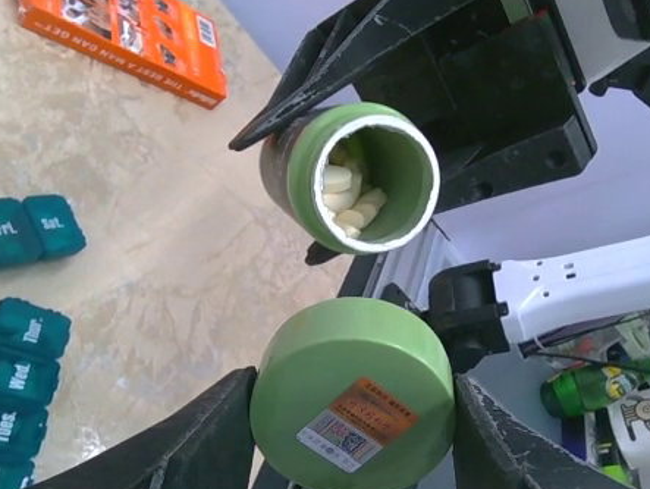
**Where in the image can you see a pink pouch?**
not found

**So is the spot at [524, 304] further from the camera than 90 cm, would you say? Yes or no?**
no

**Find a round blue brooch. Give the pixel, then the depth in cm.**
no round blue brooch in this image

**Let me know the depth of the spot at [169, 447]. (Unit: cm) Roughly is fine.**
9

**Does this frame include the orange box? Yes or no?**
yes

